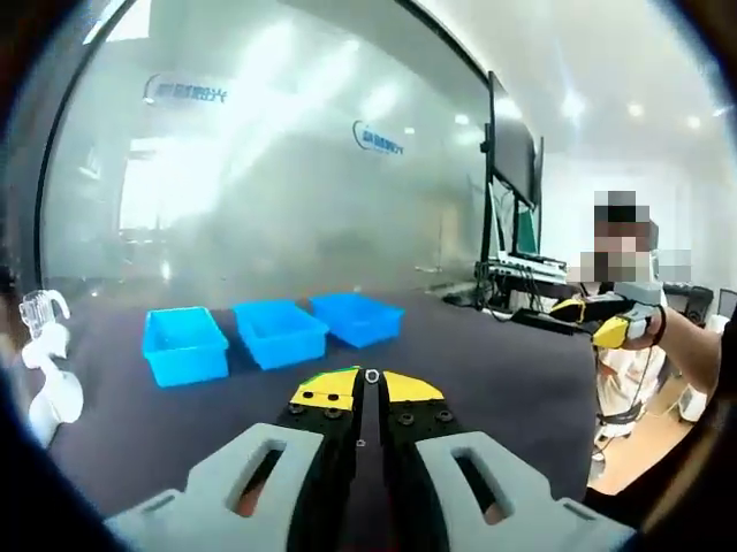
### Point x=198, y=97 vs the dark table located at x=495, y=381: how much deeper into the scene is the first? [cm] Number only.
6.0

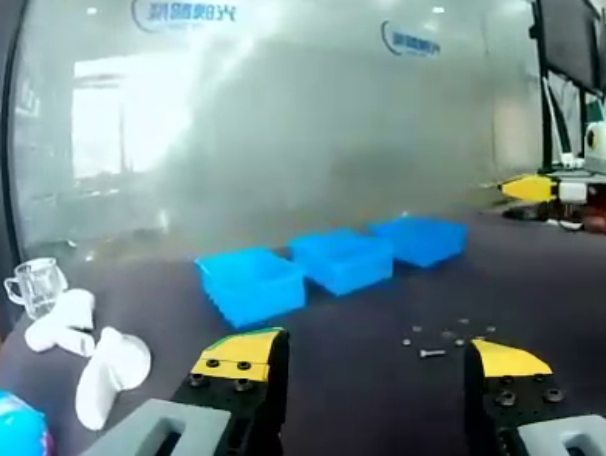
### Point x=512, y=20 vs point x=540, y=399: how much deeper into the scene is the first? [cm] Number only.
95.9

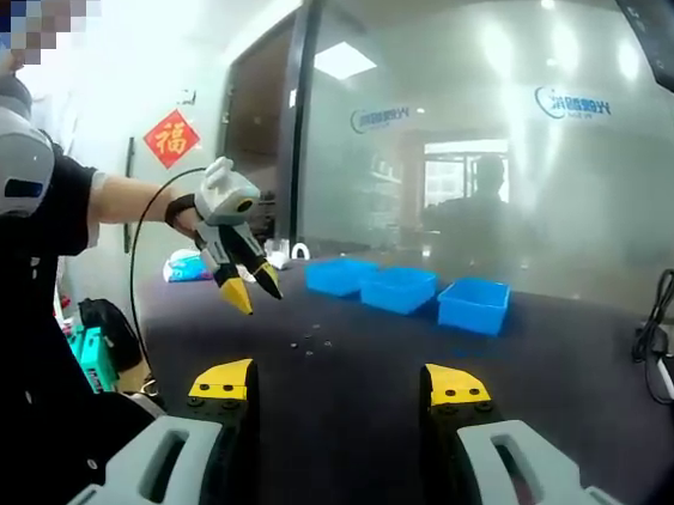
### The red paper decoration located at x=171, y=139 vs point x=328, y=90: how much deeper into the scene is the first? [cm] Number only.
47.2

